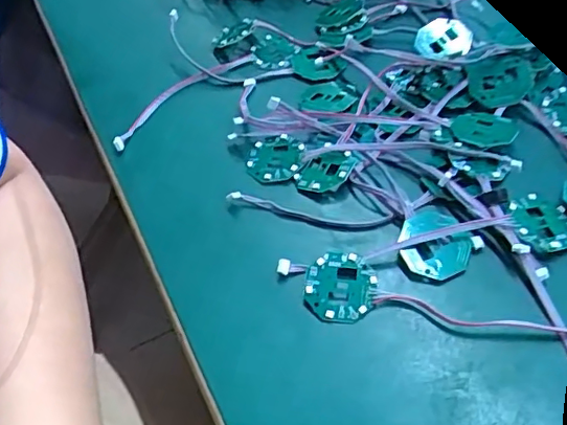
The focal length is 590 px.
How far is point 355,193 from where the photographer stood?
321 millimetres

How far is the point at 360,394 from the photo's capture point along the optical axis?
257 mm

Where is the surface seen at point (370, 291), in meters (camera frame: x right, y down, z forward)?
(0.041, 0.037, 0.282)

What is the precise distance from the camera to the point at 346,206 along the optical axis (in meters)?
0.317

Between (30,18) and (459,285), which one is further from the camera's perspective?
(30,18)

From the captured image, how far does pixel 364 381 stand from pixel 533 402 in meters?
0.070

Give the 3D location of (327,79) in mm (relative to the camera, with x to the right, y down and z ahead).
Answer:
(28, -85, 378)

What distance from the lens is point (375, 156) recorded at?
1.087ft

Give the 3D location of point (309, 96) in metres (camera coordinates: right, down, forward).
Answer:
(0.016, -0.071, 0.365)

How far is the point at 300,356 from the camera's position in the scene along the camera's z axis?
270 mm

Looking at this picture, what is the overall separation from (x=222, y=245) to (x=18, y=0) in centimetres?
32.3

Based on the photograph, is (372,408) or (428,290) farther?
(428,290)

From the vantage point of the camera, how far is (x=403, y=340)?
0.883 ft

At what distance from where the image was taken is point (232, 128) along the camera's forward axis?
0.345m

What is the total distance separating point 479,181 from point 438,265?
57 mm

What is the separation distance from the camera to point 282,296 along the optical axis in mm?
288

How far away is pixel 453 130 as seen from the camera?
0.336m

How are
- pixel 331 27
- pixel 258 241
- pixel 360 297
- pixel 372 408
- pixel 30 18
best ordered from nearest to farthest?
1. pixel 372 408
2. pixel 360 297
3. pixel 258 241
4. pixel 331 27
5. pixel 30 18

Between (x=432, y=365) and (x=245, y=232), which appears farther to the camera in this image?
(x=245, y=232)

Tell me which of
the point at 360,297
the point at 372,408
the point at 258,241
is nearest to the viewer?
the point at 372,408

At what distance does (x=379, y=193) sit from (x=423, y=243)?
1.44 inches

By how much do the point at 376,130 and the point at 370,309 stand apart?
0.113 m

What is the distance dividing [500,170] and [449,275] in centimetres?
6.9
